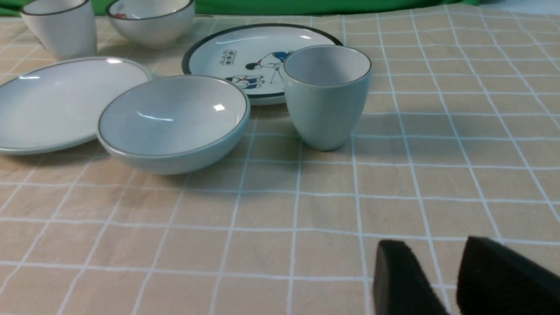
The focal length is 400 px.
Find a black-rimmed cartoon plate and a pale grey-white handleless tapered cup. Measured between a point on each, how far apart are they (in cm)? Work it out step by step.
Black-rimmed cartoon plate: pixel (239, 56), depth ~ 50.6 cm
Pale grey-white handleless tapered cup: pixel (329, 70), depth ~ 36.4 cm
Gap across the image ~ 11.2 cm
Depth gap = 50.6 - 36.4 = 14.2 cm
Total distance = sqrt(gap across the image**2 + depth gap**2) = sqrt(11.2**2 + 14.2**2) = 18.1 cm
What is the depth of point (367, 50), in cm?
51.9
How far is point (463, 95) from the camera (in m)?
0.431
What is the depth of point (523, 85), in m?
0.443
